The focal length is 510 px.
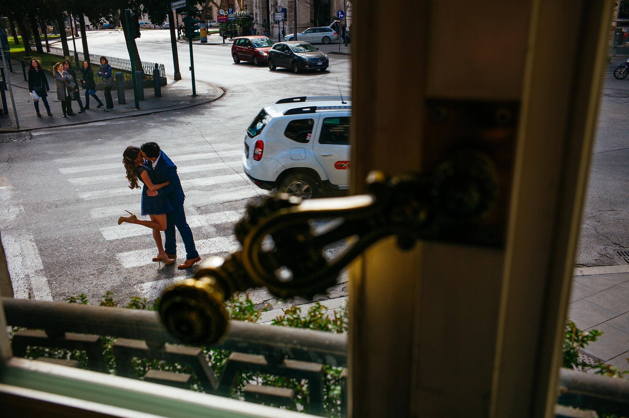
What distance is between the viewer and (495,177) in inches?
21.4

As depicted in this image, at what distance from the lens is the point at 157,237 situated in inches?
263

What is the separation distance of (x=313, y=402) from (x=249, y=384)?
0.91ft

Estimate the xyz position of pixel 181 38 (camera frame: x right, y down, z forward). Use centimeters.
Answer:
(-1340, -1721, 5166)

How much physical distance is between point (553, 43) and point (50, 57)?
42.0 meters

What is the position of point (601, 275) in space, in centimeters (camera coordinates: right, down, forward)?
(355, 82, 634)

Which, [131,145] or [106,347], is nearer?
[106,347]

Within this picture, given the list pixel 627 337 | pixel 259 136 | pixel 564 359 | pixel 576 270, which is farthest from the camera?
pixel 259 136

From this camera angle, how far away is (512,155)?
558 mm

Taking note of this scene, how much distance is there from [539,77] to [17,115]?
19660 mm

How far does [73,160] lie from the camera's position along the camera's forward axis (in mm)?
11664

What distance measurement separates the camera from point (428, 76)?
0.58 metres

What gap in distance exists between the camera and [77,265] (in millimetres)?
6809

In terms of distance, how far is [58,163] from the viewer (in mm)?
11430

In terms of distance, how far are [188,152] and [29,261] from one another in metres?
5.62

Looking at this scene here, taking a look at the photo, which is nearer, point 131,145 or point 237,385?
point 237,385

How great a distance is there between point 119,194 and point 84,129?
21.8ft

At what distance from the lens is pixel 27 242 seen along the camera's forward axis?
7.53m

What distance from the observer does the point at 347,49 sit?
3203cm

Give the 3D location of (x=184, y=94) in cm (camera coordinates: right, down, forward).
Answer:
(-522, -459, 2056)

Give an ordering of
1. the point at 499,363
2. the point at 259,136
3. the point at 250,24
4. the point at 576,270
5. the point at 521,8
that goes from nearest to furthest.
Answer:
the point at 521,8 < the point at 499,363 < the point at 576,270 < the point at 259,136 < the point at 250,24

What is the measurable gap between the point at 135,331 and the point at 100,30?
75217 millimetres

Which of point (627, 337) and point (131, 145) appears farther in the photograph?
point (131, 145)
